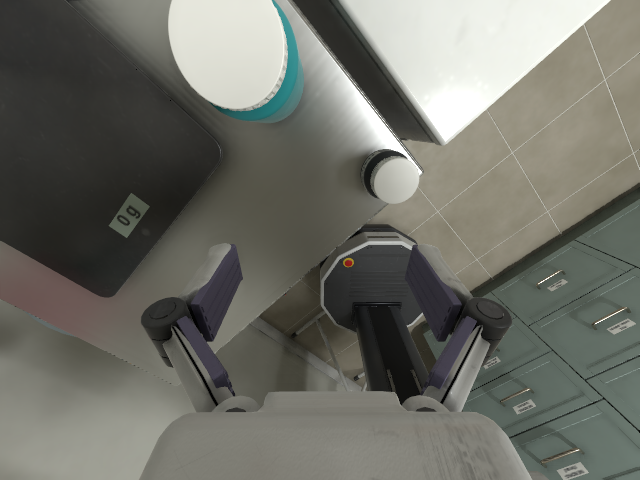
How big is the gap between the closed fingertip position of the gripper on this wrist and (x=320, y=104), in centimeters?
20.9

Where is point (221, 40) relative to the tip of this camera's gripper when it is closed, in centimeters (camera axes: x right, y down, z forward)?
(-6.3, -13.5, 0.9)

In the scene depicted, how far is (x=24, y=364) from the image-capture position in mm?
687

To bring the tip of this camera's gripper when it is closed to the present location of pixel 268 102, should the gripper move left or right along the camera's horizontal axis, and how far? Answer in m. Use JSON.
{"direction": "left", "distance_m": 0.041}

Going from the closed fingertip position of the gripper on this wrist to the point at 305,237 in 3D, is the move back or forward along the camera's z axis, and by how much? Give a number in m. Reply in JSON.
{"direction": "forward", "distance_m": 0.199}

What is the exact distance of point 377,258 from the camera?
103.8cm

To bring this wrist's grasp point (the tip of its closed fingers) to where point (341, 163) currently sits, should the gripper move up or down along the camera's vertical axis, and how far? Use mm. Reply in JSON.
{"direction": "up", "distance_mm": 107}

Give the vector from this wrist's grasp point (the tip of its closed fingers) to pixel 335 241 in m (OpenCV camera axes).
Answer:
(0.020, -0.010, 0.202)

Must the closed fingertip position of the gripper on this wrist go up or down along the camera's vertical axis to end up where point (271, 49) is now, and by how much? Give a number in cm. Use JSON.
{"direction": "up", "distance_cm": 13.1}

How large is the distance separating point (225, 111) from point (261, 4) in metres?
0.072

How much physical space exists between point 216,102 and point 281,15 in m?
0.075

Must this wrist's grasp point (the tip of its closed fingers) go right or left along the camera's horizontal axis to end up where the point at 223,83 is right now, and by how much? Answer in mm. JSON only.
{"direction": "left", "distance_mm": 66}

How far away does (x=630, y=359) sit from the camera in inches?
31.72

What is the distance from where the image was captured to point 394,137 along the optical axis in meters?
0.280

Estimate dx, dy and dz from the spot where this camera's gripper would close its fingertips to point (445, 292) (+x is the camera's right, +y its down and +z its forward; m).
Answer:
(0.050, 0.010, -0.038)

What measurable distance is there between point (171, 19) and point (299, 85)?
0.327 feet

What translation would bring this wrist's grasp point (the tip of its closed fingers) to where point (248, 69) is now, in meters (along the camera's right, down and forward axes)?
(-0.048, -0.122, 0.016)

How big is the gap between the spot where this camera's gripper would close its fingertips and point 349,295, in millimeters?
1027

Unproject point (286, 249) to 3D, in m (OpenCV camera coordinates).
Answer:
(-0.049, 0.014, 0.343)

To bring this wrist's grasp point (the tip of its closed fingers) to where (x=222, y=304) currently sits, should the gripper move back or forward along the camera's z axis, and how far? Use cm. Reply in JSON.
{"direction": "back", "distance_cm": 2.4}
